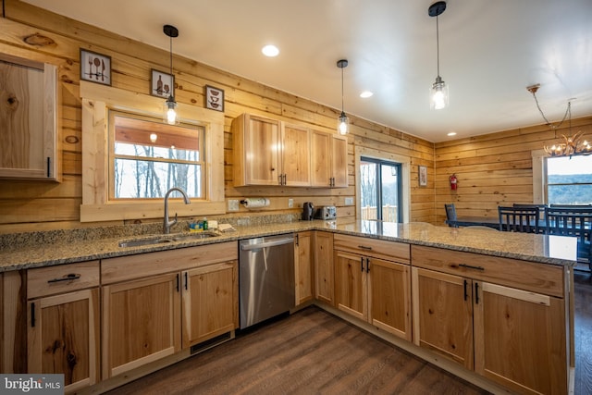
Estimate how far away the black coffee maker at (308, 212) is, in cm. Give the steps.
Edge pixels: (308, 201), (307, 220)
True size ≈ 24.8 cm
Apparent size = √((308 − 307)² + (220 − 201)²) = 19 px
Focal length ≈ 250 px
Depth = focal length × true size / apparent size = 250 × 24.8 / 19 = 326.3 cm
